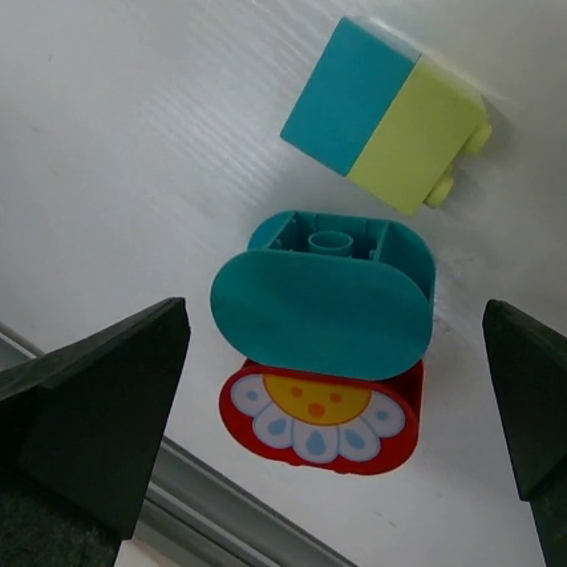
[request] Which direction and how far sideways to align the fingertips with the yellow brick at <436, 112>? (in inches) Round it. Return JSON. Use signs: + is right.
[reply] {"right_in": 1}
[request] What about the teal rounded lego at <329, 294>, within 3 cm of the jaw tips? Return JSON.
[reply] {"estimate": true}
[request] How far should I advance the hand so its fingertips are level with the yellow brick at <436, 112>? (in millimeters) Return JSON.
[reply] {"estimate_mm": 17}
